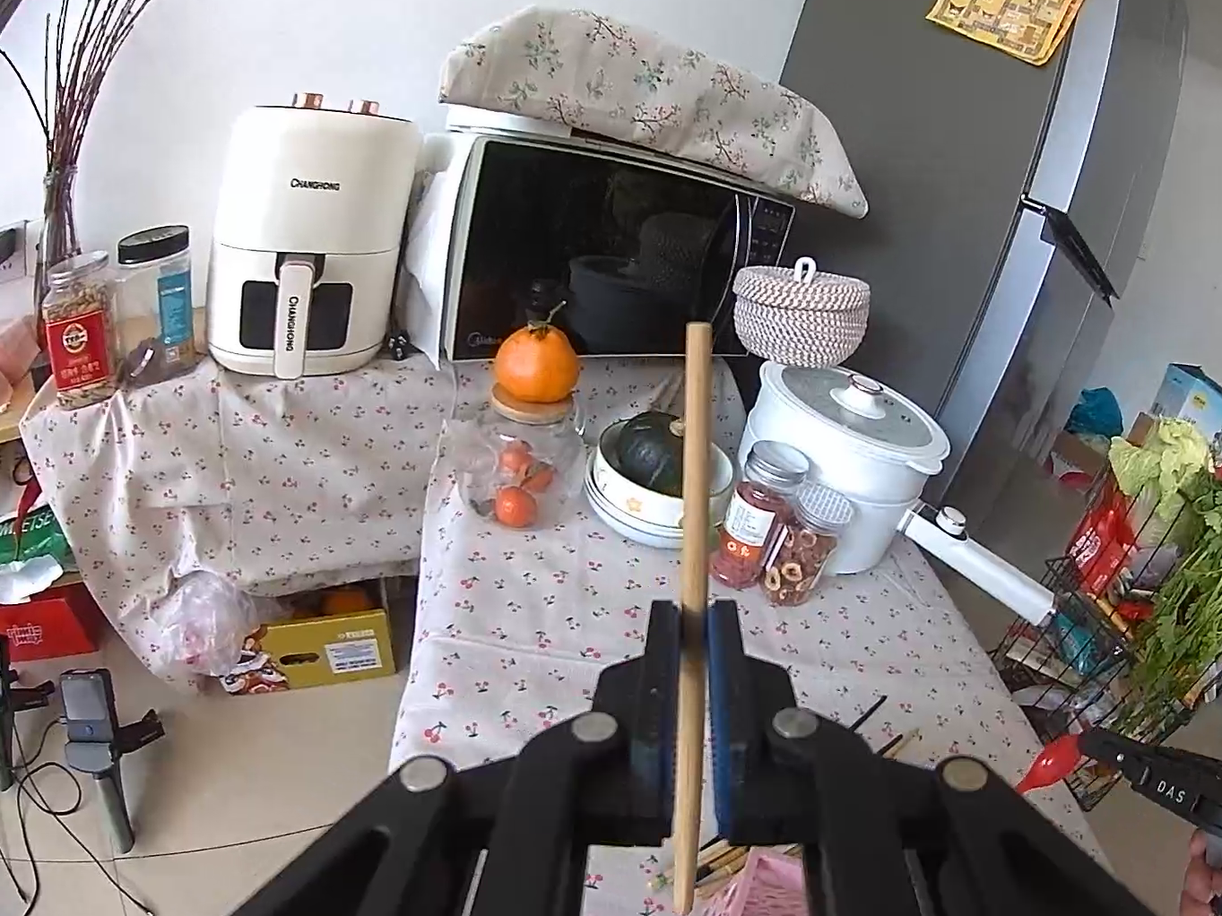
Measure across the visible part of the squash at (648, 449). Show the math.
Real span ≈ 8.2 cm
Edges: (646, 488), (650, 412)
Span in the image = √((650 - 646)² + (488 - 412)²) = 76 px
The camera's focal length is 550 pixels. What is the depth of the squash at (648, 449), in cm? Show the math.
Distance from the camera = focal length × real span / span in the image = 550 × 8.2 / 76 = 59.3 cm
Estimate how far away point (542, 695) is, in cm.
38.5
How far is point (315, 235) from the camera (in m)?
0.41
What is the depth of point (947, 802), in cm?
5.9
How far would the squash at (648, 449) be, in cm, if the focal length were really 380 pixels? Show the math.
Distance from the camera = focal length × real span / span in the image = 380 × 8.2 / 76 = 41.0 cm
